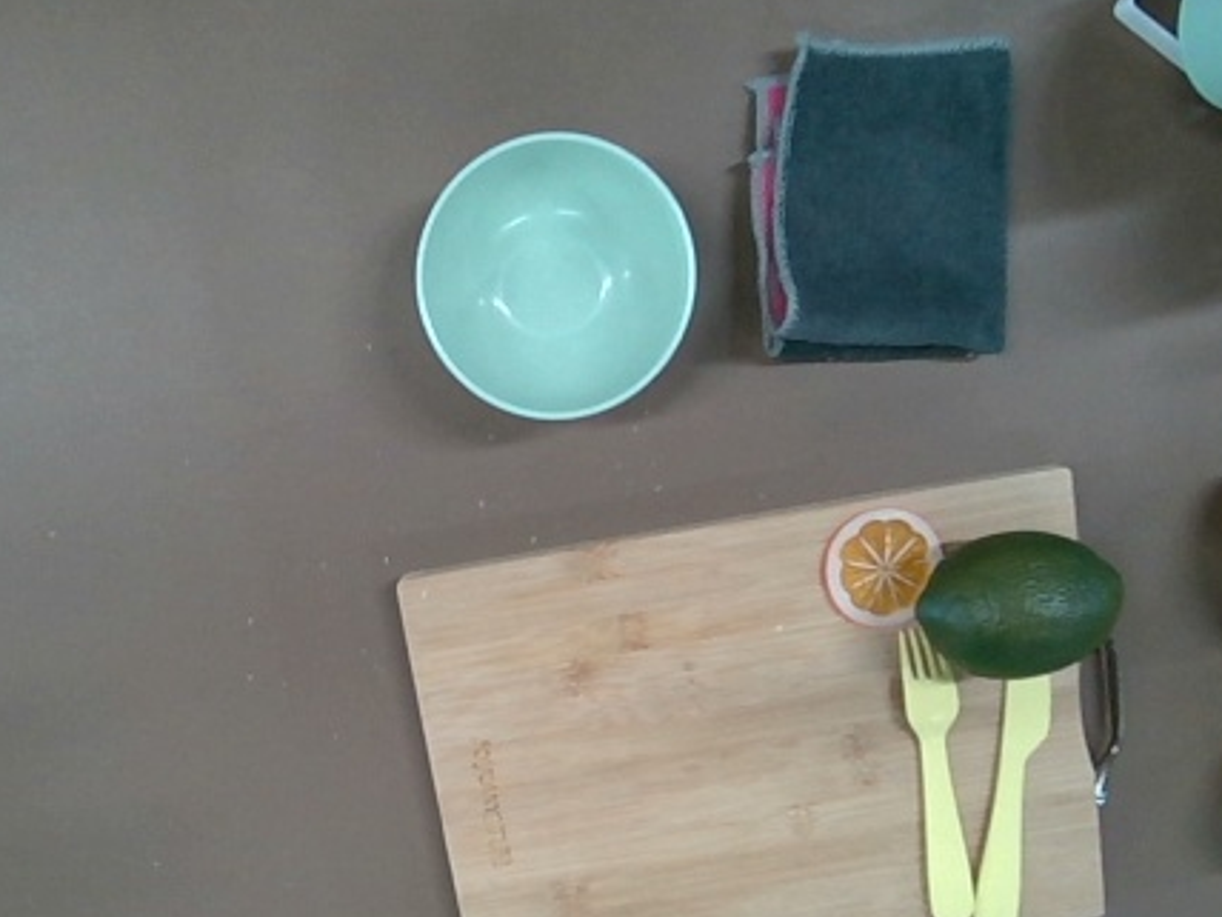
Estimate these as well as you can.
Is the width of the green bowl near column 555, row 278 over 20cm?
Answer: No.
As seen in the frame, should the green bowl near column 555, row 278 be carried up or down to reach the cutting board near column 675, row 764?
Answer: Down.
